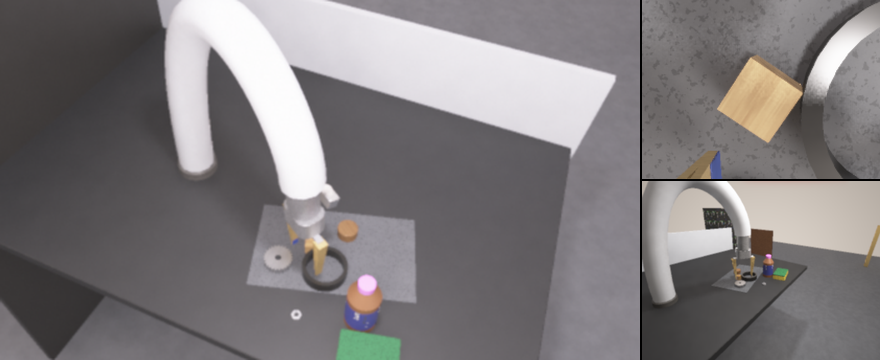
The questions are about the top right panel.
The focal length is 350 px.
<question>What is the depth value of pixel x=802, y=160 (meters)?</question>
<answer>The z-distance from the camera to pixel x=802, y=160 is 0.156 meters.</answer>
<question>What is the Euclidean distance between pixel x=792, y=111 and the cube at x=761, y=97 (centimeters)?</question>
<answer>distance from pixel x=792, y=111 to the cube at x=761, y=97 is roughly 2.8 centimeters</answer>
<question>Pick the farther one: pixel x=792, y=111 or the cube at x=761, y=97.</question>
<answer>Of pixel x=792, y=111 and the cube at x=761, y=97, the more remote from the camera is pixel x=792, y=111.</answer>
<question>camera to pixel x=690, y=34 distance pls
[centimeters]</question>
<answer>The distance from the camera to pixel x=690, y=34 is 15.3 centimeters.</answer>
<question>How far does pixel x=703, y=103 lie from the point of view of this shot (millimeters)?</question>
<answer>From the lens, pixel x=703, y=103 is about 157 millimeters away.</answer>
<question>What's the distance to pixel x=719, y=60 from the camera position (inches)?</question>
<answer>In this image, the depth of pixel x=719, y=60 is roughly 6.0 inches.</answer>
